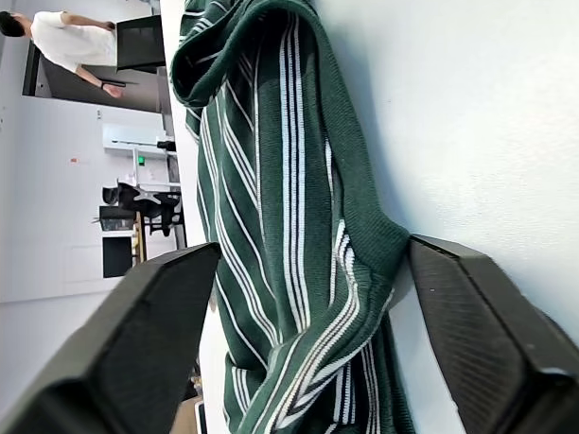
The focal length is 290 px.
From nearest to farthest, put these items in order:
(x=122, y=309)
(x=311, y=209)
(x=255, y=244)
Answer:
(x=122, y=309) → (x=311, y=209) → (x=255, y=244)

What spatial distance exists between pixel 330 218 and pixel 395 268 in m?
0.036

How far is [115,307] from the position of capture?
0.199 feet

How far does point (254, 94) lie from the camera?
143 millimetres

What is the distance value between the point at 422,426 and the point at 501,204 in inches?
3.14

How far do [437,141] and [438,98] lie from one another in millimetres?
13

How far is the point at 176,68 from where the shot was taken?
0.577ft

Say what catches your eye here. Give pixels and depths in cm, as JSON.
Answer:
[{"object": "T-shirt", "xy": [294, 230], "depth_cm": 12.3}]

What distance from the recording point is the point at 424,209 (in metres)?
0.097

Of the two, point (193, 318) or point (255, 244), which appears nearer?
point (193, 318)

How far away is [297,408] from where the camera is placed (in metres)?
0.089

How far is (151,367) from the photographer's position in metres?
0.063

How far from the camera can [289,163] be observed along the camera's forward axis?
0.402ft

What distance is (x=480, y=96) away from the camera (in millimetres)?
83

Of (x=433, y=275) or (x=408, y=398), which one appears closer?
(x=433, y=275)

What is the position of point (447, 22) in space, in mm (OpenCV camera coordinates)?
(49, -60, 91)

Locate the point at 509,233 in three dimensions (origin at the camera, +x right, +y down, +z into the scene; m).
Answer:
(0.060, 0.004, 0.077)
